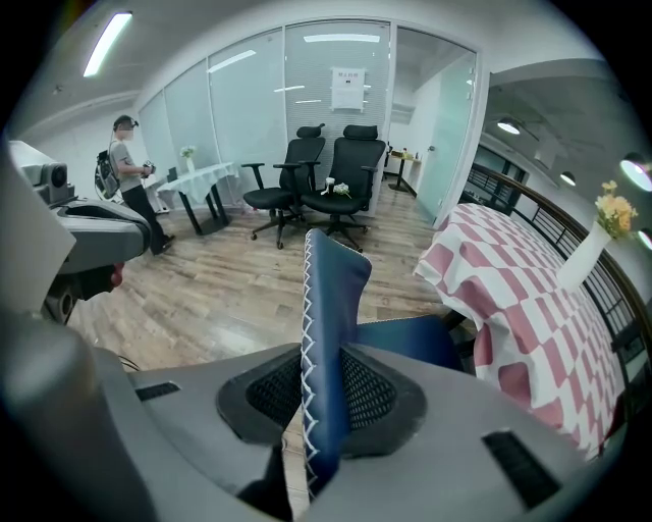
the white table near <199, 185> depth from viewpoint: 1158 mm.
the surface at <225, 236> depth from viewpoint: 1639 mm.
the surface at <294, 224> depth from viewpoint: 1647 mm.
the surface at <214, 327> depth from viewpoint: 859 mm.
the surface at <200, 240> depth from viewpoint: 1586 mm.
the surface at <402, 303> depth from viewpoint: 1035 mm.
